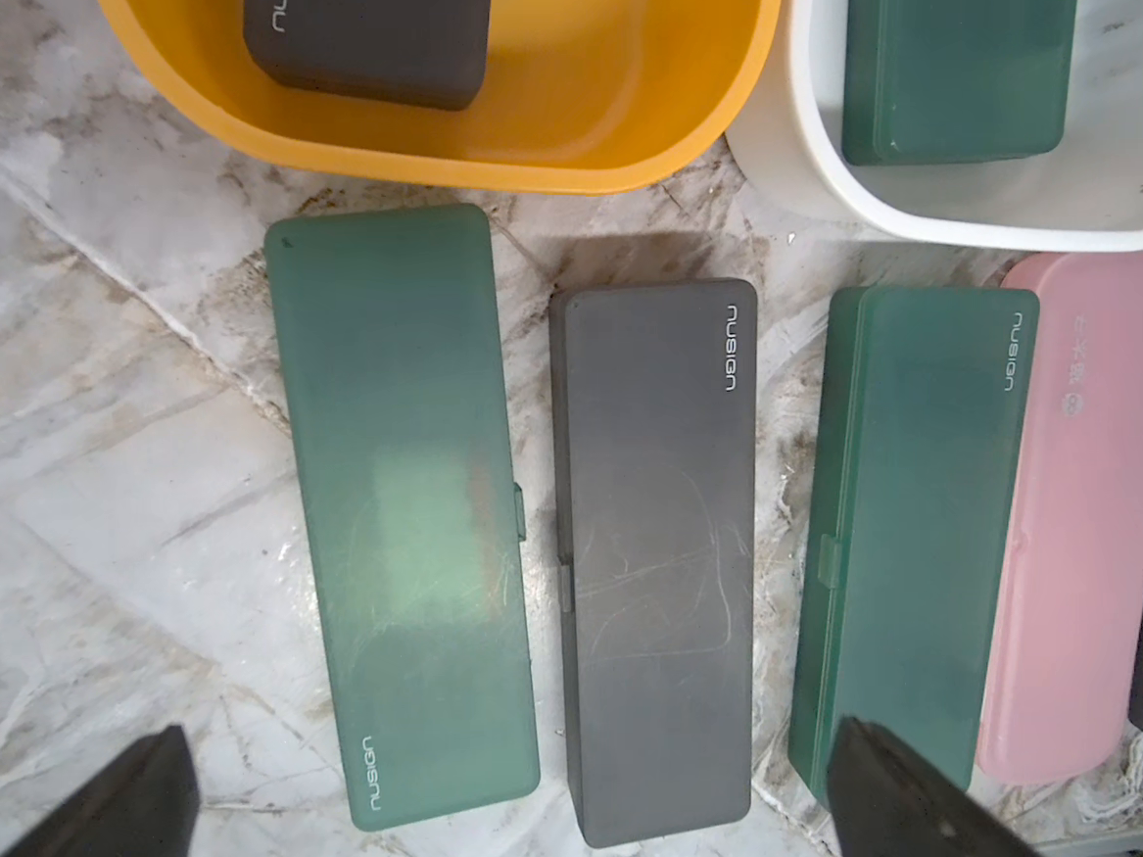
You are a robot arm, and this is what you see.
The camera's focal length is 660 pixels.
### Does the left side of the frame lie nearer to the pink case near (1114,302) than the right side does?
no

### Measuring sideways from the green pencil case near (382,285), which edge of the frame, right or left, could a ruler reach in the shortest distance?
left

